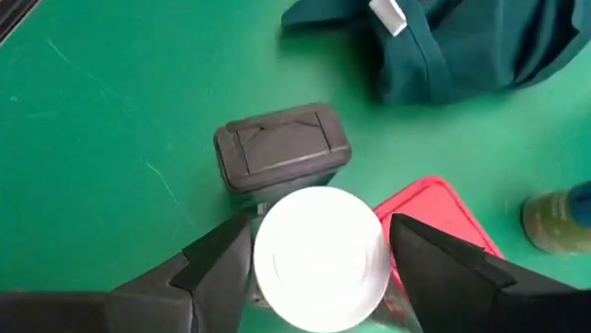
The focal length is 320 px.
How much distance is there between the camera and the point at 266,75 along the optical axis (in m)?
0.244

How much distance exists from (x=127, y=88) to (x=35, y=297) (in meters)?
0.222

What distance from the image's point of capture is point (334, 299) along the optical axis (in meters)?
0.091

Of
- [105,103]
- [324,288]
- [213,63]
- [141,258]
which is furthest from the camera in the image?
[213,63]

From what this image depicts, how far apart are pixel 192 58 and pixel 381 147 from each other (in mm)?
158

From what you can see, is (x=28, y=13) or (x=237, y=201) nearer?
(x=237, y=201)

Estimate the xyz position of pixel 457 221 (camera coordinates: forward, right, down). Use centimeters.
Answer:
(13.4, 6.9, 2.3)

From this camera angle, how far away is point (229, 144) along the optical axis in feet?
0.438

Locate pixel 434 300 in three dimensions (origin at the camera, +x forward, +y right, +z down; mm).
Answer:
(77, 34, 33)

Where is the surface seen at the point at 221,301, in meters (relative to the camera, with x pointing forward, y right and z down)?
(0.075, -0.018, 0.032)

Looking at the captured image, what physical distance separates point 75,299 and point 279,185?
10.1cm

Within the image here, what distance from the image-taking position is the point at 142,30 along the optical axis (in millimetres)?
243

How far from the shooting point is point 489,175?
0.240m

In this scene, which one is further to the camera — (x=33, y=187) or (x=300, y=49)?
(x=300, y=49)

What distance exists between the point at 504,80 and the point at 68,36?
32.5cm

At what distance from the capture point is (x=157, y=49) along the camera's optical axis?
0.785ft

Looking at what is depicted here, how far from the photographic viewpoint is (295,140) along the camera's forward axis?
0.447ft

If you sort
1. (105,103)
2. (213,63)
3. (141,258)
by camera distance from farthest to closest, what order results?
(213,63)
(105,103)
(141,258)

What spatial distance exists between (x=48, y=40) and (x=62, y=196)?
0.398 feet

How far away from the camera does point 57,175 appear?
0.656 ft

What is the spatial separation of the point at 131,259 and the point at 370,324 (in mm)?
151

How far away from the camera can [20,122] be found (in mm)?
208

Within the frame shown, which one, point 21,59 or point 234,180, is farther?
point 21,59
